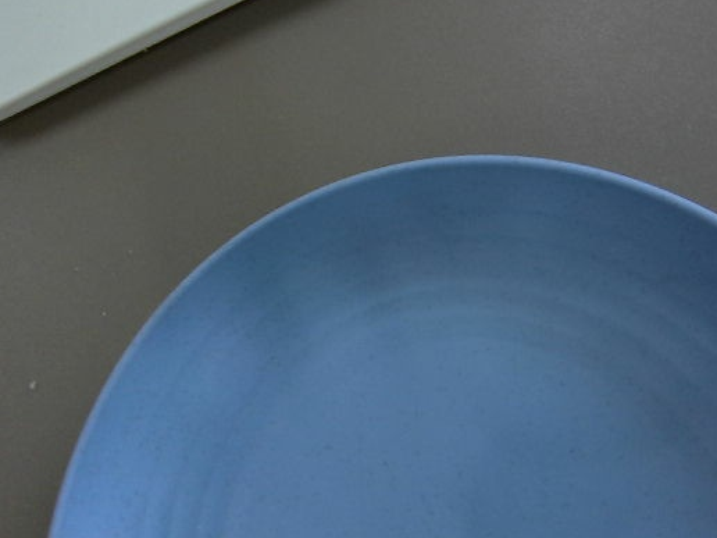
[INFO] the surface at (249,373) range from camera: 20 centimeters.
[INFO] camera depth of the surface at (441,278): 19 centimeters.
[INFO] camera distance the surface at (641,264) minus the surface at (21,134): -11 centimeters.
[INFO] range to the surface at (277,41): 24 centimeters.
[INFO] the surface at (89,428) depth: 19 centimeters.
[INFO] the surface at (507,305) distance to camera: 18 centimeters.
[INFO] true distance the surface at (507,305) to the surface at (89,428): 12 centimeters.
